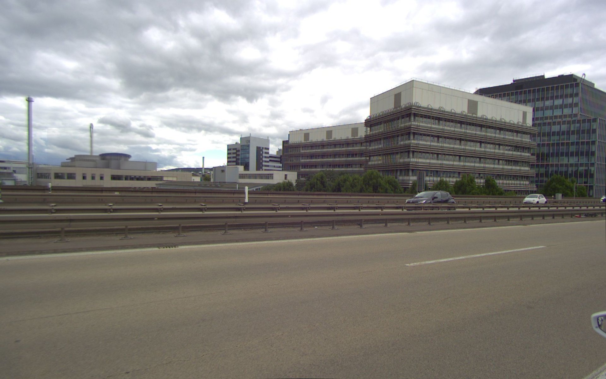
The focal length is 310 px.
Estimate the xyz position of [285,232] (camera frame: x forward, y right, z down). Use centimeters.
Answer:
(955, -61, 121)

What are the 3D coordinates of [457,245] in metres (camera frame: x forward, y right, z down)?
(8.59, 4.22, 1.43)

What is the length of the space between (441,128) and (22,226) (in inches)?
3281

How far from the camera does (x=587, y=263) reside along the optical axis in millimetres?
6783

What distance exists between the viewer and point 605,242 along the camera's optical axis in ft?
31.8

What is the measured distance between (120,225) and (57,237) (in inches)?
57.9

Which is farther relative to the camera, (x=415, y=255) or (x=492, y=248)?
(x=492, y=248)

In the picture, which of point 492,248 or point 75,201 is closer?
point 492,248

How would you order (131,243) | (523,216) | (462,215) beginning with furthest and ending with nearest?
(523,216)
(462,215)
(131,243)

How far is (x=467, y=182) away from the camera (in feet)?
183

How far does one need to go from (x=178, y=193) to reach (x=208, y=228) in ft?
44.9

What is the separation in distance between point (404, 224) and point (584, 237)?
5.99m

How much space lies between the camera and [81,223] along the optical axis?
7.45 m

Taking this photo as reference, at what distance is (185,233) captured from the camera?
8.65 metres

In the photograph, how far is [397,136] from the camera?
261 feet

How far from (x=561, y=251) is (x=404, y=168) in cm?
7094

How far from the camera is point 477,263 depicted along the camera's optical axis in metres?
6.53

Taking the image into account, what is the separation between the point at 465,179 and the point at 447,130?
28.1 m

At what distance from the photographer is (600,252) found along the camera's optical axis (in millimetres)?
7966

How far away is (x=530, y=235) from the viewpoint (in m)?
11.1

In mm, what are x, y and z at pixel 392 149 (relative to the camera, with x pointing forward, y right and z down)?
(79156, 22246, -10254)

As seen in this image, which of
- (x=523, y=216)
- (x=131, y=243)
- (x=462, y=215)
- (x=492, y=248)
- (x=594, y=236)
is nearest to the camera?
(x=131, y=243)

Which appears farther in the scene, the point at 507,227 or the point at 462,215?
the point at 462,215
